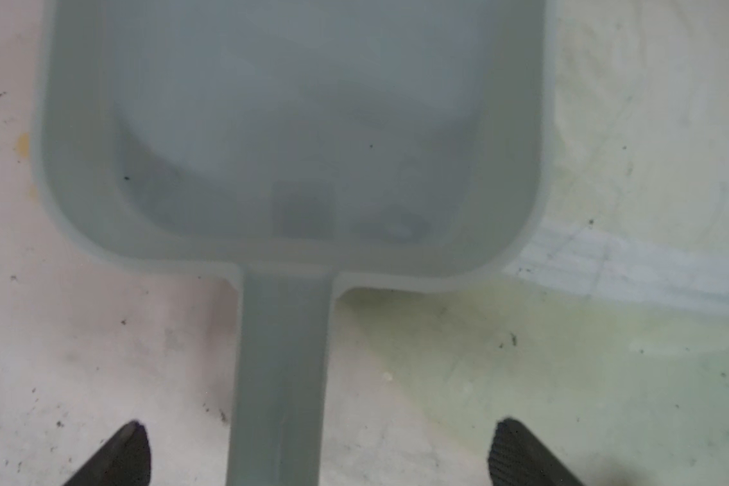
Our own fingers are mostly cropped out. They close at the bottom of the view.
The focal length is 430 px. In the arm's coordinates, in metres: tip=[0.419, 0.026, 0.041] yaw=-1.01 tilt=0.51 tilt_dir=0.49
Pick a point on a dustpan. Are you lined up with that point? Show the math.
Dustpan: at (294, 122)
Going straight down, the gripper lands at: (321, 452)
Error right in the picture ≈ -0.006 m
Error up in the picture ≈ 0.073 m
Picture right, in the arm's axes = (cos(yaw), sin(yaw)) = (cos(-1.01), sin(-1.01)) = (0.532, -0.847)
Picture up, in the arm's axes = (-sin(yaw), cos(yaw)) = (0.847, 0.532)
Move = error right × picture right + error up × picture up = -0.006 × (0.532, -0.847) + 0.073 × (0.847, 0.532) = (0.059, 0.044) m
Goal = tip + move = (0.419, 0.026) + (0.059, 0.044) = (0.478, 0.070) m
Distance to move = √(0.059² + 0.044²) = 0.074 m
Lined up (within 0.02 m)? 0.074 ≥ 0.02, so no
